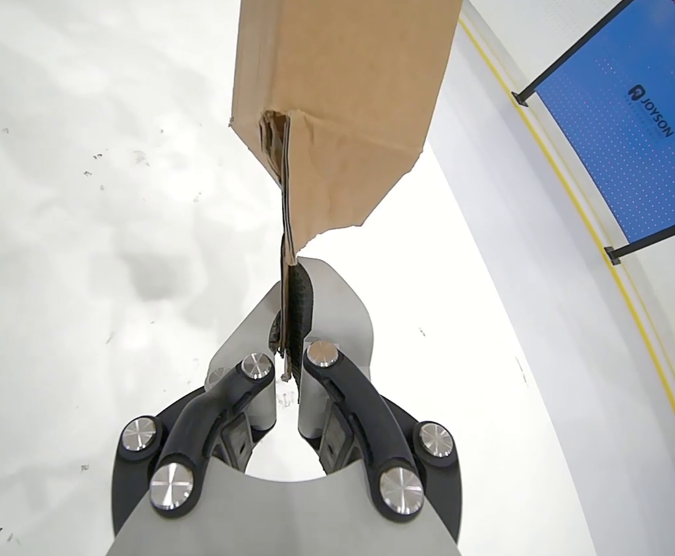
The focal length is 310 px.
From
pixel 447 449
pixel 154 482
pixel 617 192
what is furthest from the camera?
pixel 617 192

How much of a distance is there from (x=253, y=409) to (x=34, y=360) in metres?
0.201

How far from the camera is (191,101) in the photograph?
313 millimetres

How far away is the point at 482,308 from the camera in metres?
0.402

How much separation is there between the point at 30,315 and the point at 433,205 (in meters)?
0.430

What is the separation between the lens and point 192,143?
29.4 centimetres

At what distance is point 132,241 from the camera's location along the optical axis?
0.766 feet

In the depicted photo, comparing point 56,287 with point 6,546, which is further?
point 56,287

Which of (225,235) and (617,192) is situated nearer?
(225,235)

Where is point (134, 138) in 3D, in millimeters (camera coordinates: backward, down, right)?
(-267, -130, -192)

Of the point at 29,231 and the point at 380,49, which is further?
the point at 29,231

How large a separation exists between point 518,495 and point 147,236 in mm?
431

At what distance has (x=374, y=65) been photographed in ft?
0.266

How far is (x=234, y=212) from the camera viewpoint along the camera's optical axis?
287 millimetres

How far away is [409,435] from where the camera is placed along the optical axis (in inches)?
3.05

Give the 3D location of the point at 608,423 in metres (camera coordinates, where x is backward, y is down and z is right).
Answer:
(-1.625, 0.728, 1.344)

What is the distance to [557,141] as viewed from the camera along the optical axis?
8.103 feet

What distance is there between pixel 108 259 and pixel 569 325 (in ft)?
6.850

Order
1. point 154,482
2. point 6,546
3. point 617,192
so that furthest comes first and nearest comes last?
point 617,192, point 6,546, point 154,482

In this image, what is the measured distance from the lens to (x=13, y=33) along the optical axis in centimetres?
24.7

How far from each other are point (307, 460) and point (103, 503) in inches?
5.38

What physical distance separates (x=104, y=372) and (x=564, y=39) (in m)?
3.317

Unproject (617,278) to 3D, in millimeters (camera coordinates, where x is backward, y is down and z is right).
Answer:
(-2232, 10, 1871)
